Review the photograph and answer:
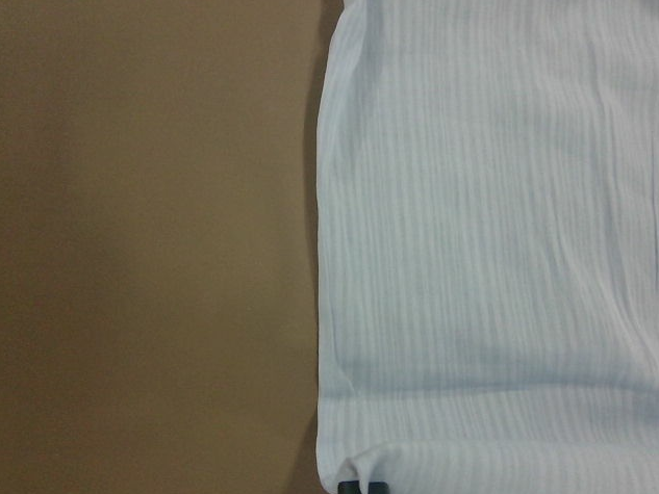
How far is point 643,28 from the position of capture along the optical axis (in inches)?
10.10

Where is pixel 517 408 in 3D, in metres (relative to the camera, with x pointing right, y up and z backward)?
(0.089, -0.077, -0.229)

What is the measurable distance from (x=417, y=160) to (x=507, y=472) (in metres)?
0.142

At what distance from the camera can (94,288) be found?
217 mm

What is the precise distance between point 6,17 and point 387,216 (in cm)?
20.3

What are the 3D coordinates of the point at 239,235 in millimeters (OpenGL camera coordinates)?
(-42, 5, -226)

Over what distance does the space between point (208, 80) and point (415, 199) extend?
11.5 cm

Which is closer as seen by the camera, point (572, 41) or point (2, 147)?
point (2, 147)

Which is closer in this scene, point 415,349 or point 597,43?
point 415,349

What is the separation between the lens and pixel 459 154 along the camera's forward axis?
0.789 feet

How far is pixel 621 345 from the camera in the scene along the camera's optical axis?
9.25 inches

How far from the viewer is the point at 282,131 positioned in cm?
23.4

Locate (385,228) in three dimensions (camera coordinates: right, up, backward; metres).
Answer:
(0.027, 0.009, -0.233)

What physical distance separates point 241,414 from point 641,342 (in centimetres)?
19.6

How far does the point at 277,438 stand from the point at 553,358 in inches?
5.35

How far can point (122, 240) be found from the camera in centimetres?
22.1

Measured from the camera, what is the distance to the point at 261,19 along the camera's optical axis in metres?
0.239

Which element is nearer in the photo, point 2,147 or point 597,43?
point 2,147

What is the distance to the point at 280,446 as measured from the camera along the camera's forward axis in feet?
0.715

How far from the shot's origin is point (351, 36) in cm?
23.2

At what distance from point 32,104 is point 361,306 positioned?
0.179 m
